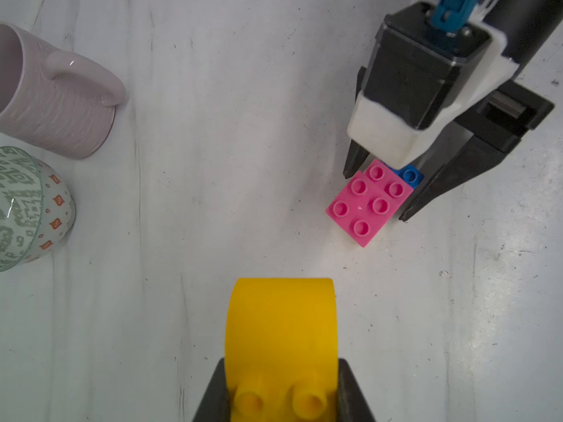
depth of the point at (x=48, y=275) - 31.7 cm
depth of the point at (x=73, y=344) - 29.9 cm
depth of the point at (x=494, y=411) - 19.1 cm
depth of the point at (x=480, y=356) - 19.7 cm
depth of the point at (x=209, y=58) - 28.6 cm
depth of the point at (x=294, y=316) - 7.4 cm
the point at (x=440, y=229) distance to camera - 21.2 cm
